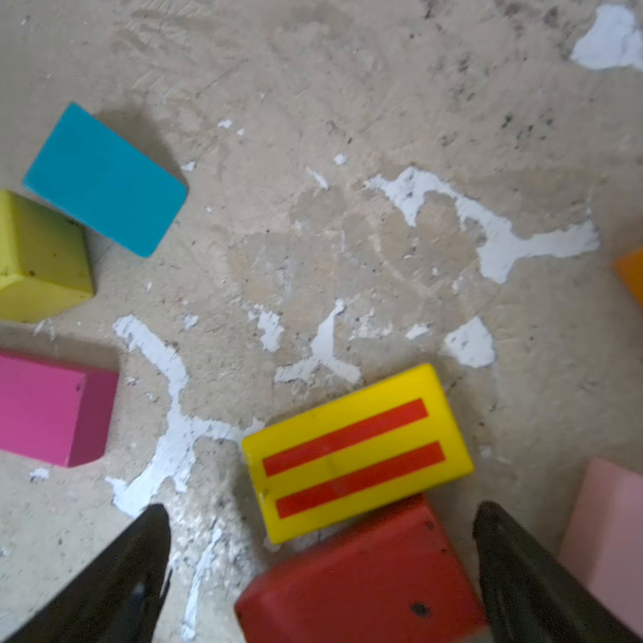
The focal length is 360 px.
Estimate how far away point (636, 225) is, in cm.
10.4
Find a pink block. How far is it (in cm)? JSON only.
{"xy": [25, 405], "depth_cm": 11.9}
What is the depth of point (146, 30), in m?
0.15
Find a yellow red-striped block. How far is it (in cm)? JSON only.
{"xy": [368, 449], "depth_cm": 9.8}
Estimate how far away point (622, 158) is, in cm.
10.7
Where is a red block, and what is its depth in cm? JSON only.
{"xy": [379, 583], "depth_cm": 8.8}
